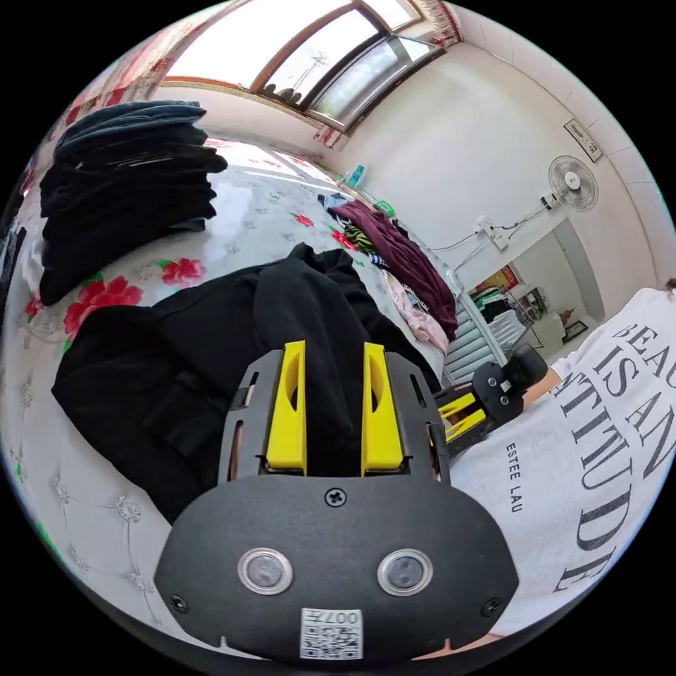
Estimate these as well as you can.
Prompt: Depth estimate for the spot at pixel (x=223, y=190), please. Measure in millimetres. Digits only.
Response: 407

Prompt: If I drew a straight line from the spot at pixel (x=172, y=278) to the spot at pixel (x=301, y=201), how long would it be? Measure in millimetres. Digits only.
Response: 620

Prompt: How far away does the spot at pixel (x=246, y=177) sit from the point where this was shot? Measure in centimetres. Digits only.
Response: 52.5

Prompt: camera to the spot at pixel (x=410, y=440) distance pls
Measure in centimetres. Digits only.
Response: 6.8

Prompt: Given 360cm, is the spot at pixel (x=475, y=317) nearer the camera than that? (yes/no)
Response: yes

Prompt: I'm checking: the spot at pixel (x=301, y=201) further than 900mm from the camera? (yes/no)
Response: no

